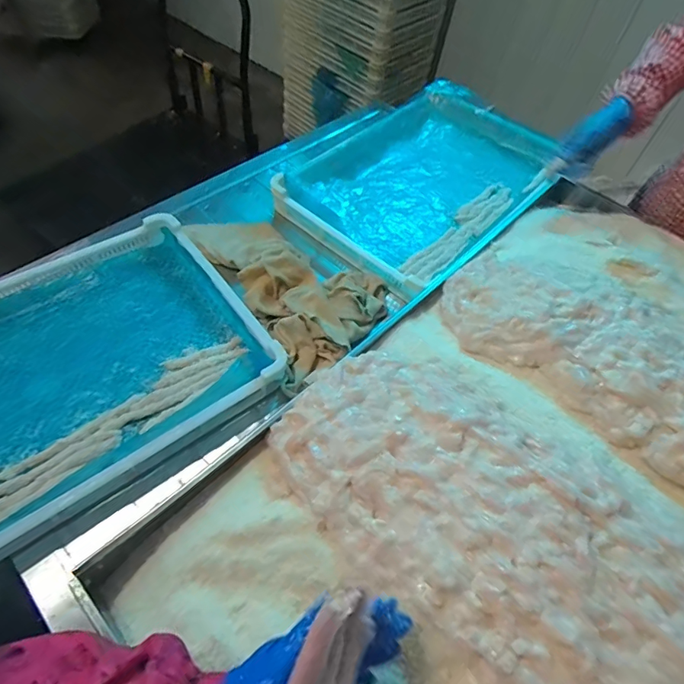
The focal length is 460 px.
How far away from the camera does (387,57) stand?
175.9 centimetres

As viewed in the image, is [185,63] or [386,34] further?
[185,63]

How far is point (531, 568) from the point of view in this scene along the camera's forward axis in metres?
0.437

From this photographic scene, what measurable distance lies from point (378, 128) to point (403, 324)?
1.982 ft

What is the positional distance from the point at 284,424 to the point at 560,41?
6.326ft

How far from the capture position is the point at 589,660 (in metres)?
0.405

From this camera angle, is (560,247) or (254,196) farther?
(254,196)

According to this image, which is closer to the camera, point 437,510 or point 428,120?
point 437,510

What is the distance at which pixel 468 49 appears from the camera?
1.922 m

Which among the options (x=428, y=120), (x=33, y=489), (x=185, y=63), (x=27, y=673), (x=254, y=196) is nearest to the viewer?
(x=27, y=673)

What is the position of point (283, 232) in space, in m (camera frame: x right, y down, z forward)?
(-0.117, -0.216, 0.893)

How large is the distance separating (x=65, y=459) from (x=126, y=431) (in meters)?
0.079

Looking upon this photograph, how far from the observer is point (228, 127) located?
2241 millimetres

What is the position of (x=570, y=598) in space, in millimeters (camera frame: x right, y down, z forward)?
(207, 233, 433)

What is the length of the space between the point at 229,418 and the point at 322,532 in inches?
8.79

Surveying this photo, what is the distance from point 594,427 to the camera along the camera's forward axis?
1.866 feet

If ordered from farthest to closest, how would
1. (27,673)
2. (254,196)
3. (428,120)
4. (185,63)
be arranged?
(185,63)
(428,120)
(254,196)
(27,673)

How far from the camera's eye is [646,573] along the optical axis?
455 millimetres

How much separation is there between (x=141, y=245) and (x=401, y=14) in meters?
1.485

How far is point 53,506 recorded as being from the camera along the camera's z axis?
0.527 metres

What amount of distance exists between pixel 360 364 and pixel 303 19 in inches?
76.57

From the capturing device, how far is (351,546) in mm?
480

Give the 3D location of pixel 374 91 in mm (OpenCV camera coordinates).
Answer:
(132, -1016, 1830)
